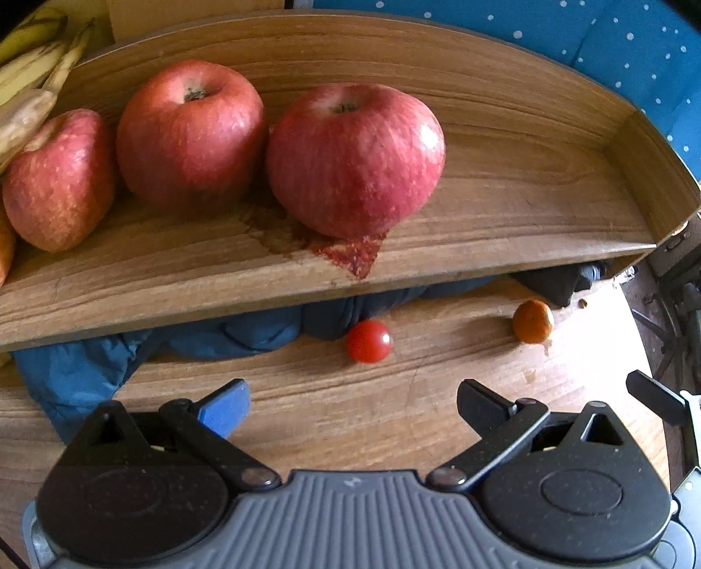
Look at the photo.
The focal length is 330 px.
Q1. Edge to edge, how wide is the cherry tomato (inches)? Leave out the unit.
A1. 1.0

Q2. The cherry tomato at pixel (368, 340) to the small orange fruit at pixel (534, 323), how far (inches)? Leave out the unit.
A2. 4.4

